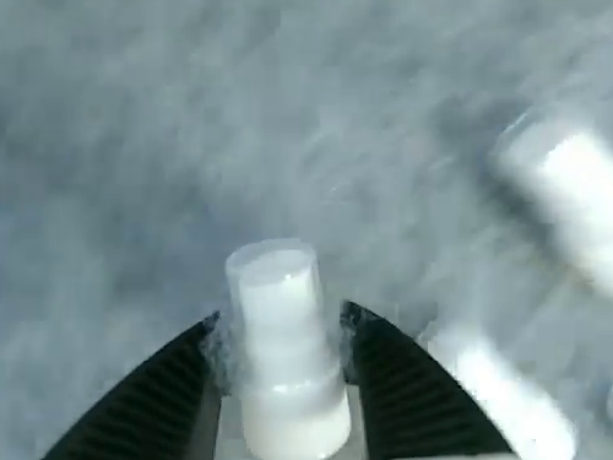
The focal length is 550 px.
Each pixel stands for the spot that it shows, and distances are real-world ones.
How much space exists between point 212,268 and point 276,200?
22mm

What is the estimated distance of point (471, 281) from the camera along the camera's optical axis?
0.430ft

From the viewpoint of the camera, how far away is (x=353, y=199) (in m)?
0.121

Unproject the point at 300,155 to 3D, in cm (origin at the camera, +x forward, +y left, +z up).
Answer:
(11.6, 0.1, 1.6)

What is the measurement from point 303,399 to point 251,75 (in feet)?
0.220

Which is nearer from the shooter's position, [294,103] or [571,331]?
[294,103]

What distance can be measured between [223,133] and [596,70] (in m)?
0.074

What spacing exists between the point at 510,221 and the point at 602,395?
5.9 cm

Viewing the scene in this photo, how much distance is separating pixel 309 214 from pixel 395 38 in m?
0.039

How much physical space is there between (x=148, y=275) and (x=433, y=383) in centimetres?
6.7

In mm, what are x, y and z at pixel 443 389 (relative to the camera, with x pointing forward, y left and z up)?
(101, -25, -29)

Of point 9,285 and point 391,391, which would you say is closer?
point 391,391

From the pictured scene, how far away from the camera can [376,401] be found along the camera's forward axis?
0.322ft

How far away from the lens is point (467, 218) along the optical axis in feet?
0.407

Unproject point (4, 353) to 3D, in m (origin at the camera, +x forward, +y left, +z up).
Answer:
(0.135, 0.076, -0.031)

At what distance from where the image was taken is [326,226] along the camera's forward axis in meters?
0.124

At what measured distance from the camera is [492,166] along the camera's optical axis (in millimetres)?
119

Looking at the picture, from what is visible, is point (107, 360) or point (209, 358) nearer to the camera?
point (209, 358)

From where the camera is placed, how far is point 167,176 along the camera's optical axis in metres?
0.117

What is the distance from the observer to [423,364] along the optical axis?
4.27 inches

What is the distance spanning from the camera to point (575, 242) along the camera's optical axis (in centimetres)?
11.0
